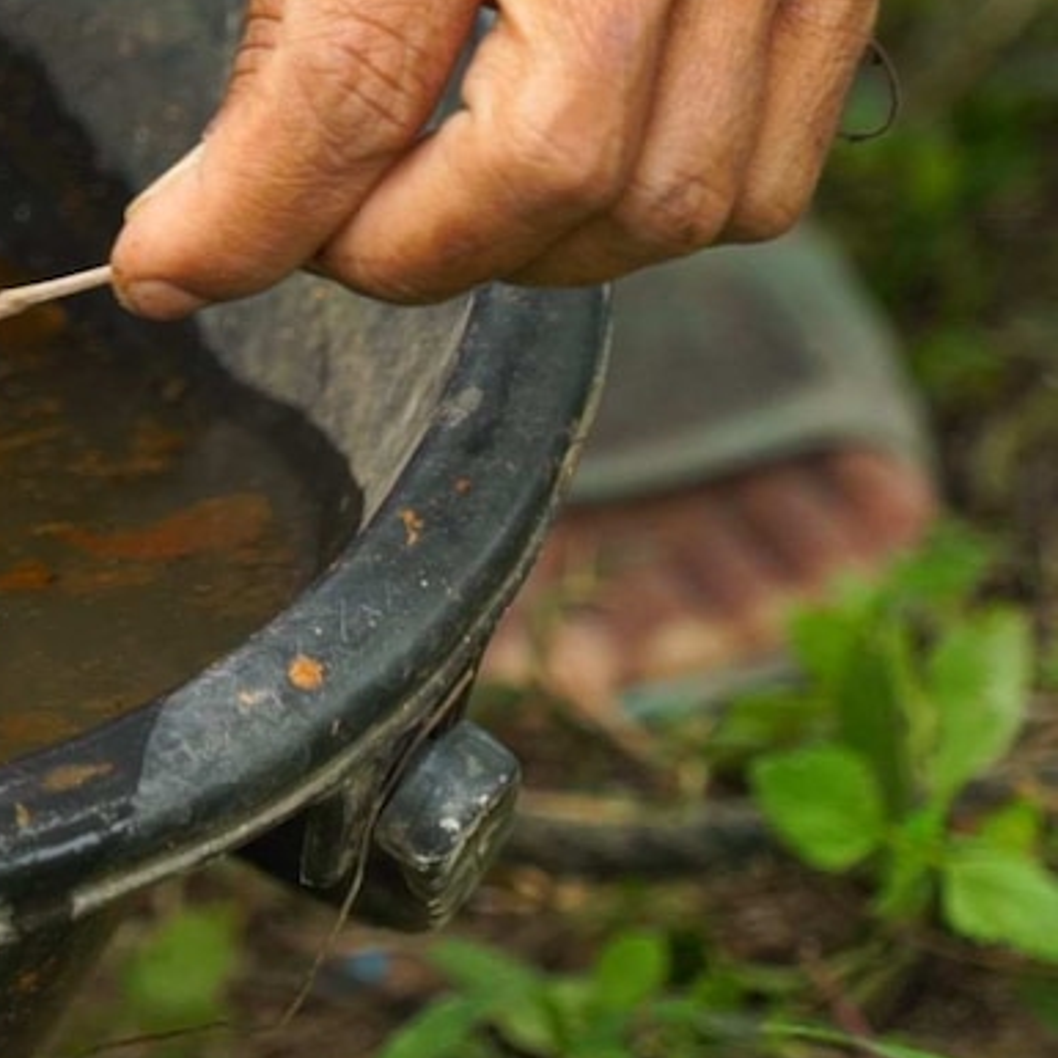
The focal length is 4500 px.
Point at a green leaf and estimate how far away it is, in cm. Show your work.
Location: (976, 699)
Endpoints: (943, 806), (1001, 611)
Apparent span = sqrt((1001 - 943)**2 + (806 - 611)**2) = 203 px
Physical span ~ 4.1 cm
Depth = focal length * physical span / apparent span = 4500 * 4.1 / 203 = 90.9 cm
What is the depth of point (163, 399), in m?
0.835
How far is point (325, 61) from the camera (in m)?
0.618
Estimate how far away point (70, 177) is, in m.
0.878
